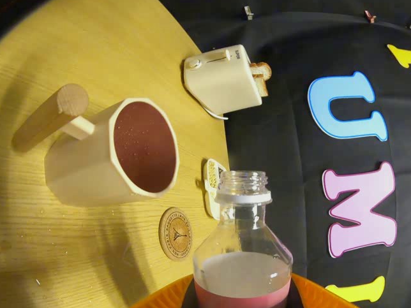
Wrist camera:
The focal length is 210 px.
<question>What's the camera's distance to the cream toaster at x=221, y=80 (centimetres)? No need to be exact. Use a full sentence.</question>
<answer>The distance between the lens and the cream toaster at x=221, y=80 is 44 cm.</answer>
<question>How far off is the point at x=175, y=50 from whoever took this picture (centimetres)? No need to be exact. Use a full sentence.</question>
<answer>The point at x=175, y=50 has a depth from the camera of 49 cm.</answer>
<question>What is the distance between the camera and the cream-coloured faceted cup at x=113, y=152 (centimetres)? No need to be exact. Use a full sentence.</question>
<answer>The estimated depth of the cream-coloured faceted cup at x=113, y=152 from the camera is 10 cm.</answer>
<question>Check whether the distance from the camera to the small round brown coaster at x=175, y=234 is below 50 cm.</question>
<answer>Yes</answer>
<question>Depth reading at the point at x=245, y=64 (centimetres)? No need to be exact. Use a full sentence.</question>
<answer>From the lens, the point at x=245, y=64 is about 42 cm away.</answer>
<question>Range to the point at x=124, y=269 (centimetres)? No need to be exact. Use a full sentence.</question>
<answer>The range from the camera to the point at x=124, y=269 is 18 cm.</answer>
<question>Given the point at x=191, y=207 and the point at x=333, y=283, return the one farther from the camera. Use a full sentence.</question>
<answer>Of the point at x=191, y=207 and the point at x=333, y=283, the more distant from the viewpoint is the point at x=333, y=283.</answer>
